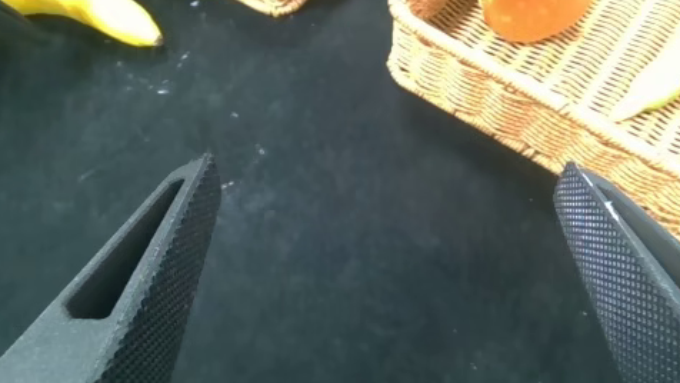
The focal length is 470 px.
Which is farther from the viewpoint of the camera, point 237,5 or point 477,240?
point 237,5

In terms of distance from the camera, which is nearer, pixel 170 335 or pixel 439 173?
pixel 170 335

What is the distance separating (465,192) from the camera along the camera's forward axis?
31.7 centimetres

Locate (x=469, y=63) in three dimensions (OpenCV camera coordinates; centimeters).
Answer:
(7.9, -7.8, 28.1)

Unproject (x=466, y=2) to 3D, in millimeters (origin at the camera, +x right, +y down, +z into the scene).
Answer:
(102, -153, 373)

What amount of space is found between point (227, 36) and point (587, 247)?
351 mm

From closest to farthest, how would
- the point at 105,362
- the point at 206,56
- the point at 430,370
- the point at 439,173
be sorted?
1. the point at 105,362
2. the point at 430,370
3. the point at 439,173
4. the point at 206,56

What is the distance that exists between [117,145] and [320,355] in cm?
21.9

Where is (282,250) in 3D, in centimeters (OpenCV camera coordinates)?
(-3.9, 4.0, 31.2)

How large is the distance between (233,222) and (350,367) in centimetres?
12.5

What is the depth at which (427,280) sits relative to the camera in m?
0.295

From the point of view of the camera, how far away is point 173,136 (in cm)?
35.4

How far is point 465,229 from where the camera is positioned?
0.306 meters

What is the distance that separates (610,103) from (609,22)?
74 mm

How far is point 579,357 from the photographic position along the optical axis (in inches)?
10.55

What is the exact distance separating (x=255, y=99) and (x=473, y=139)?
168 mm

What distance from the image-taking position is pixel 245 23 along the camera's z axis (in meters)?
0.394

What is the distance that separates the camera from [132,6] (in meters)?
0.377

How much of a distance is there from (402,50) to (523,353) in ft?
0.709

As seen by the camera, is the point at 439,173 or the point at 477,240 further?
the point at 439,173

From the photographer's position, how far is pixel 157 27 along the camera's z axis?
39.9 cm

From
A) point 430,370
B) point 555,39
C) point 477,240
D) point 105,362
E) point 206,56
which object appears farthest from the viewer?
point 206,56

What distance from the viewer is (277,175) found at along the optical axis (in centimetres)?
33.4
